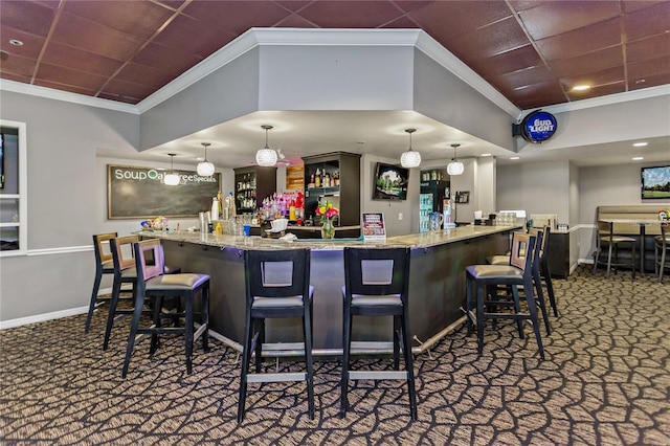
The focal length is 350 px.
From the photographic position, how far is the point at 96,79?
161 inches

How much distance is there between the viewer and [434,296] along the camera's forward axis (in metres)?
3.43

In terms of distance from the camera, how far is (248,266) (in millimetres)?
2240

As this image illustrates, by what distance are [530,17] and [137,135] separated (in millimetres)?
5180

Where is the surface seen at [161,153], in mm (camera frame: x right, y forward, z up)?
(-2740, 5484, 1101)

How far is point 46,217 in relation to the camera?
439cm

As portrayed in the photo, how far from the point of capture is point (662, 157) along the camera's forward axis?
6633mm

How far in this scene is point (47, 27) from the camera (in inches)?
118

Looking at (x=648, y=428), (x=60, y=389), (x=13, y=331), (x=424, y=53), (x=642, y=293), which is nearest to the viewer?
(x=648, y=428)

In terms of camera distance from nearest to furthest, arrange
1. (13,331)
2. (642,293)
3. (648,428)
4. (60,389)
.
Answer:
(648,428) → (60,389) → (13,331) → (642,293)

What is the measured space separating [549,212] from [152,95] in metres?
7.48

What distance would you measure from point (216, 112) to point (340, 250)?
6.81 ft

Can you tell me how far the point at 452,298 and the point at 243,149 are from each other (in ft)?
12.1

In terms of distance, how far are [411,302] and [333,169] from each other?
12.7 feet

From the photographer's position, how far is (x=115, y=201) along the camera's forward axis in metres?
5.96

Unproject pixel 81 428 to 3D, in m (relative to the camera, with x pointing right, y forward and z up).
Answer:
(-1.56, 2.13, -1.27)

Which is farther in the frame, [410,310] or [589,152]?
[589,152]

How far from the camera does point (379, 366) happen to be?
2910 millimetres

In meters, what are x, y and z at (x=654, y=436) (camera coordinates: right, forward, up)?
(1.87, 2.03, -1.25)

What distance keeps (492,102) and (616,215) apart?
5135 millimetres

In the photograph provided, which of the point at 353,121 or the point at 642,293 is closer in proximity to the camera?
the point at 353,121

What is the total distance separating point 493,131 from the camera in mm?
4883

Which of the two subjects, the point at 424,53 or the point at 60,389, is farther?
the point at 424,53
